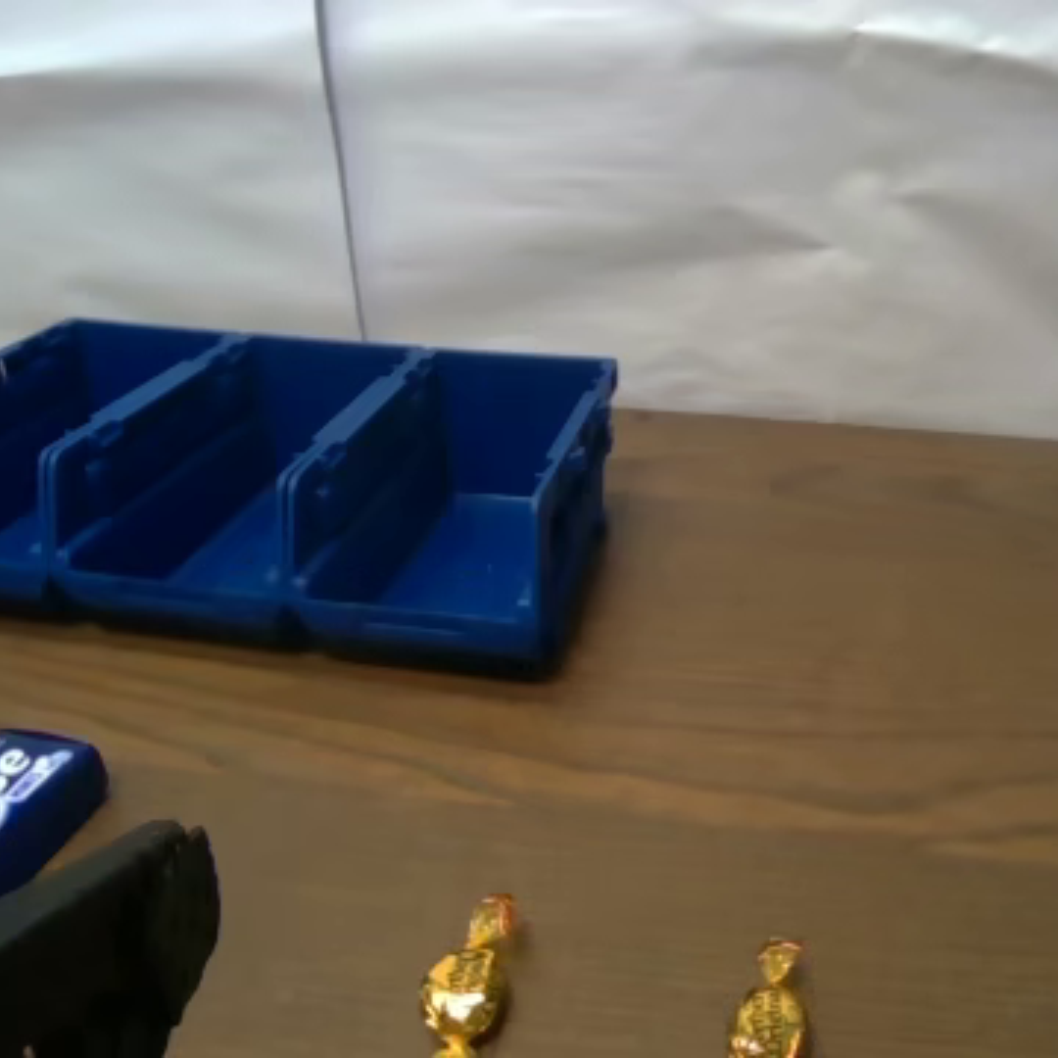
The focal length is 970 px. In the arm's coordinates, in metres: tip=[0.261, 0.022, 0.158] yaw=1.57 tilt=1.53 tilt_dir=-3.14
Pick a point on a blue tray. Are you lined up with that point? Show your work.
Blue tray: pixel (207, 545)
Going straight down, the gripper lands: below the picture
Offset right in the picture ~ -0.225 m
Offset up in the picture ~ 0.317 m
Picture right, in the arm's axes = (cos(yaw), sin(yaw)) = (cos(1.57), sin(1.57)) = (0.001, 1.000)
Picture up, in the arm's axes = (-sin(yaw), cos(yaw)) = (-1.000, 0.001)
Move = offset right * picture right + offset up * picture up = -0.225 * (0.001, 1.000) + 0.317 * (-1.000, 0.001) = (-0.317, -0.225) m
New position = tip + move = (0.261, 0.022) + (-0.317, -0.225) = (-0.056, -0.203) m
Length of the move = sqrt((-0.317)**2 + (-0.225)**2) = 0.389 m
Lined up (within 0.02 m)? 0.389 >= 0.02, so no
